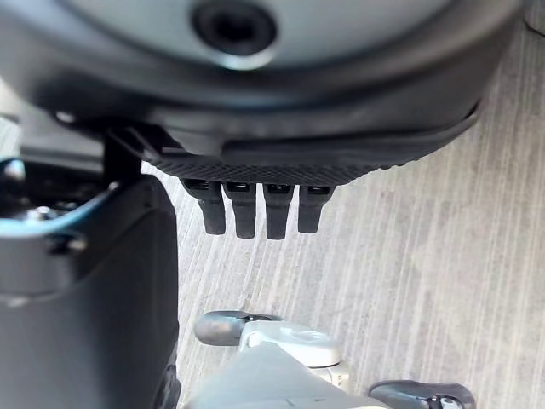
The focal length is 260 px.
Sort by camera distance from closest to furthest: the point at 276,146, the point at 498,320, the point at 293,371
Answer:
the point at 276,146 < the point at 293,371 < the point at 498,320

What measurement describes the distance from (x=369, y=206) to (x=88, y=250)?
61.4 cm

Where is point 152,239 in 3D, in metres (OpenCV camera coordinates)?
(-0.033, 0.007, 0.072)

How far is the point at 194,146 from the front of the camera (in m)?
0.065

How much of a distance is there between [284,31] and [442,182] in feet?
2.157

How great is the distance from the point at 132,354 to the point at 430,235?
629mm

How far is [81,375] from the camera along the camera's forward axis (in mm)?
61

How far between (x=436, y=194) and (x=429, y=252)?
0.429 feet

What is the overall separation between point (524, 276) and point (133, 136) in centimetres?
72.1

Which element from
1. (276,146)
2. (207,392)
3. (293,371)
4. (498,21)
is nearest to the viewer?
(498,21)

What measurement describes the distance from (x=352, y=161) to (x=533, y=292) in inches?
26.90

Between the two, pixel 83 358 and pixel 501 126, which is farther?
pixel 501 126

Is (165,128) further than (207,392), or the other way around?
(207,392)

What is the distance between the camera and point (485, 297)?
0.521m

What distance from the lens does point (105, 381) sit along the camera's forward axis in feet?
0.212

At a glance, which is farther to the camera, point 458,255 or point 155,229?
point 458,255

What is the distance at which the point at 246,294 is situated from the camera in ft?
2.108

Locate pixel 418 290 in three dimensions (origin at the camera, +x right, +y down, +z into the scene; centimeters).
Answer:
(31.7, 16.7, 55.2)

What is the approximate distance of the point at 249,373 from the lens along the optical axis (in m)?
0.131

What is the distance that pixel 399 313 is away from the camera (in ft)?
1.817

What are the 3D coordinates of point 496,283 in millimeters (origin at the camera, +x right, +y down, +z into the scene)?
(460, 144, 522)

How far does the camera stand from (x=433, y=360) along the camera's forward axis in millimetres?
524

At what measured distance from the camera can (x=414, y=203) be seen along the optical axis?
1.912ft
